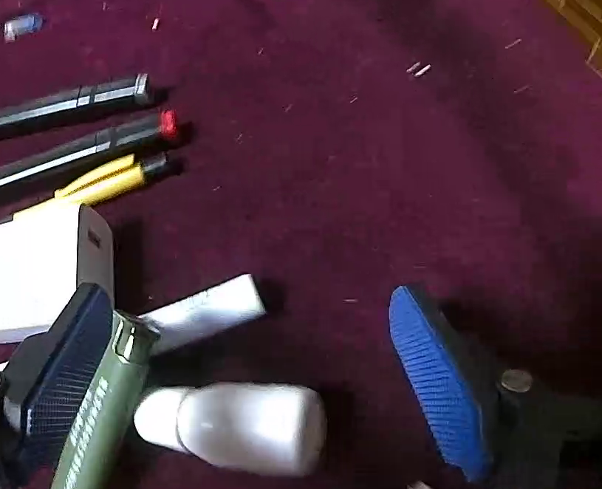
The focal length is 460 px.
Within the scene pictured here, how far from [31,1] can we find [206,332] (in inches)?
11.94

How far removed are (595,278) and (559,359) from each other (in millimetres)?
30

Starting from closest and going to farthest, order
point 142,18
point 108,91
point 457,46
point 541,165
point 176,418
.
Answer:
1. point 176,418
2. point 541,165
3. point 457,46
4. point 108,91
5. point 142,18

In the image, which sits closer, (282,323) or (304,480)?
(304,480)

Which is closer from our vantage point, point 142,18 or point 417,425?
point 417,425

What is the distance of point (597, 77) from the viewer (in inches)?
6.25

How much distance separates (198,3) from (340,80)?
0.107m

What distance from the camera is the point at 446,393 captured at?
0.085 metres

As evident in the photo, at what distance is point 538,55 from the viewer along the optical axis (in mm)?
157

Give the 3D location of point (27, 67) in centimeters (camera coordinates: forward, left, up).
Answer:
(23.4, 17.3, 10.8)

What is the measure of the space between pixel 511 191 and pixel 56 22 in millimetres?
292

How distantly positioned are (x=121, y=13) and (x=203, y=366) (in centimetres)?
21.7

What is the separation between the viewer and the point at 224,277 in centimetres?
16.3

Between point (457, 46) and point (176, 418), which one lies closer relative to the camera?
point (176, 418)

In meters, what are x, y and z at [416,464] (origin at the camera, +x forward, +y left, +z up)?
(0.129, -0.038, -0.070)

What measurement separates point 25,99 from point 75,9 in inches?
3.23

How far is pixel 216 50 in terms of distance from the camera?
21.0 cm

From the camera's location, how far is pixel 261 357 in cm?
15.0

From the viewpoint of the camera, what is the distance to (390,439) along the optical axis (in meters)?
0.134

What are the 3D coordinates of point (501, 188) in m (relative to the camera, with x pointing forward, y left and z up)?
(0.159, -0.076, 0.018)

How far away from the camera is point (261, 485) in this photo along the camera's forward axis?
0.132 m

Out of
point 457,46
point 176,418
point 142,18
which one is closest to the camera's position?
point 176,418

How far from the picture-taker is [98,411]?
0.125 metres
